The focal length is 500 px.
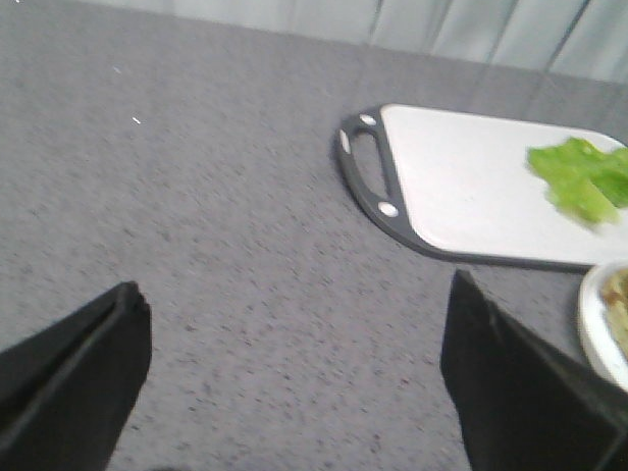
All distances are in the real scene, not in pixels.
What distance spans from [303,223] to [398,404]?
0.509 ft

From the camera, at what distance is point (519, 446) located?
86 mm

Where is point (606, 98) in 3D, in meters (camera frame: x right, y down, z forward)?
(0.418, -0.197, 0.716)

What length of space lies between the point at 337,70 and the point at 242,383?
1.449ft

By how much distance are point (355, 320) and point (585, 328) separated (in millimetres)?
161

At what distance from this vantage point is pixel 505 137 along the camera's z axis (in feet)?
1.81

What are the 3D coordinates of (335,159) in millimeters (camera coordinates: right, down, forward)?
(21, -72, 468)

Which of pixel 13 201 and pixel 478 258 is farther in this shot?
pixel 478 258

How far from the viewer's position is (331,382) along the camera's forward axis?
0.985 feet

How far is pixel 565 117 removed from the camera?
2.092ft

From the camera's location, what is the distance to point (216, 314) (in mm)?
319

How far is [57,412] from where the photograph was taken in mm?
75

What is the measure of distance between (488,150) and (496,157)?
14 millimetres

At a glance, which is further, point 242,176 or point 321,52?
point 321,52

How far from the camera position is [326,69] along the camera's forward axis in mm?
611

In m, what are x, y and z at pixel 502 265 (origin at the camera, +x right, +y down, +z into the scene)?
(0.150, 0.024, 0.404)

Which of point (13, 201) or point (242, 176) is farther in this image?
point (242, 176)

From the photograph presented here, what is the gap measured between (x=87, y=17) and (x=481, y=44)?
1.754 feet

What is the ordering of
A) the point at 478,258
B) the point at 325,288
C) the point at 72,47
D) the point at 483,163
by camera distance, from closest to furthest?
the point at 325,288
the point at 478,258
the point at 483,163
the point at 72,47

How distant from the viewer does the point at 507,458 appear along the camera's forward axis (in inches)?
3.48

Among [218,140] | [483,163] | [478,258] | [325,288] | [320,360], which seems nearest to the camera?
[320,360]

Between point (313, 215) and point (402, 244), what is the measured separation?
0.07 m

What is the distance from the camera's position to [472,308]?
0.345 feet
